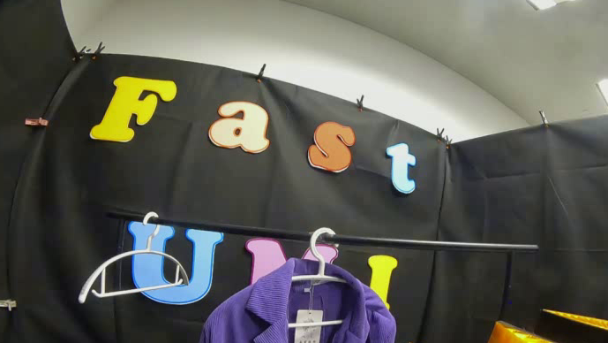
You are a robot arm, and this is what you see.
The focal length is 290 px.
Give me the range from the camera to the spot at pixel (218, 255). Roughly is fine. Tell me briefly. Close to 0.89 meters.
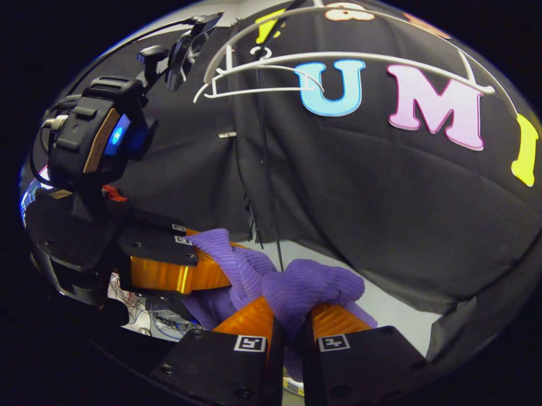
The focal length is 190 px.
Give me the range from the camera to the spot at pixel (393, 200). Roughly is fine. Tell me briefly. Close to 0.55 meters.
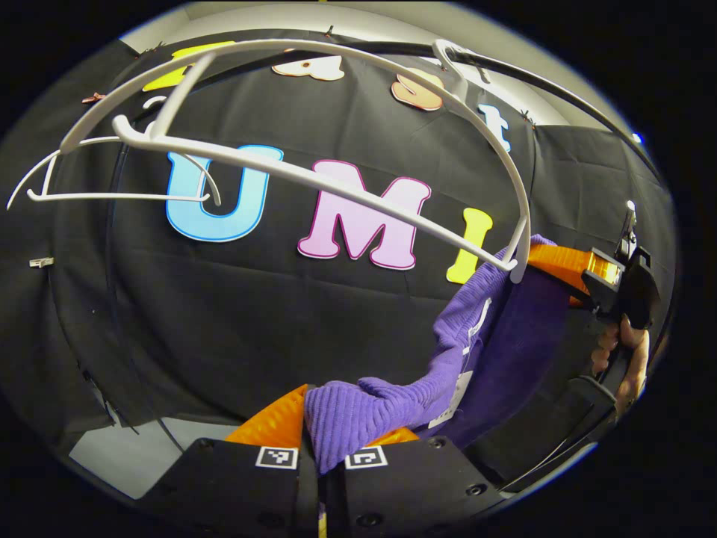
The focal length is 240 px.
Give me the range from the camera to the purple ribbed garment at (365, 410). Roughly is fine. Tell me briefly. Close to 0.08 meters.
